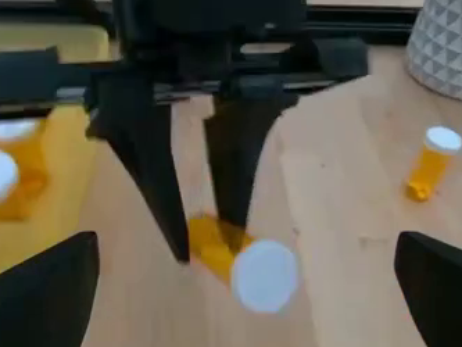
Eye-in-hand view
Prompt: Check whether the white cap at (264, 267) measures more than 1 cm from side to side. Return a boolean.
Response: true

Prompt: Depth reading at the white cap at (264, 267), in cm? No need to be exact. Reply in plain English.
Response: 17 cm.

